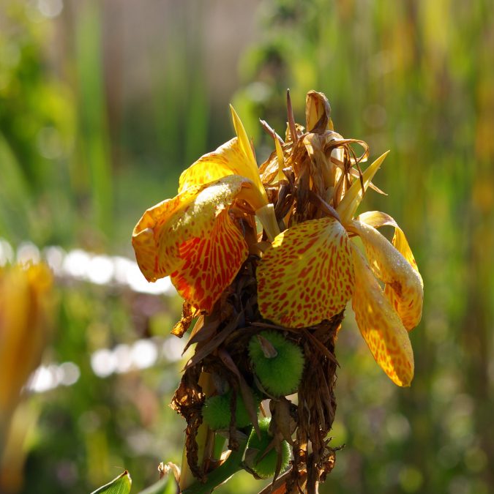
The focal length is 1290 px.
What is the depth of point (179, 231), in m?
0.497
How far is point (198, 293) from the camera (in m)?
0.506
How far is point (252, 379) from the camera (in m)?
0.498
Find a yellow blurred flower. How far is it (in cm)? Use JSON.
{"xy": [9, 330], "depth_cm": 77.7}
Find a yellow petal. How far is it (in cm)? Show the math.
Location: (381, 326)
Edge pixels: (356, 252), (406, 385)
Apparent size = √((406 - 356)² + (385 - 252)²) = 142 px
Real size ≈ 5.6 cm
Depth = focal length · real size / apparent size = 1290 · 5.6 / 142 = 50.9 cm
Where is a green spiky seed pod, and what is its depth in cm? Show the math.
Location: (276, 362)
Edge pixels: (260, 333), (292, 393)
Apparent size = √((292 - 260)² + (393 - 333)²) = 68 px
Real size ≈ 2.6 cm
Depth = focal length · real size / apparent size = 1290 · 2.6 / 68 = 49.3 cm
